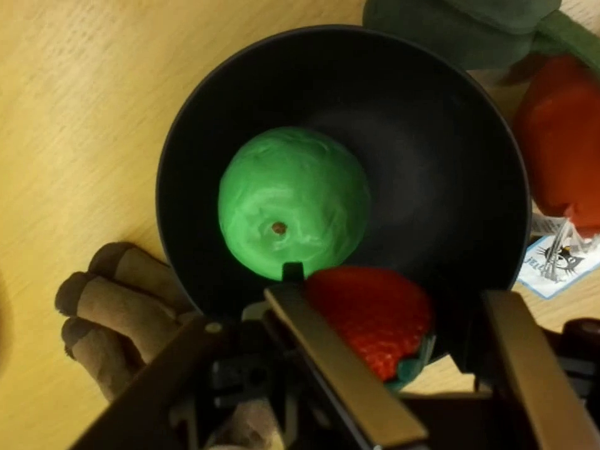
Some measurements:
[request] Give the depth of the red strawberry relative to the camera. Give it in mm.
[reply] ~134 millimeters
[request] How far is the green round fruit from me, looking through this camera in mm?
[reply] ~206 millimeters
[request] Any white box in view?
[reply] no
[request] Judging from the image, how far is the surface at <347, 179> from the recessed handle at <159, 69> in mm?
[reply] This photo doesn't show any recessed handle.
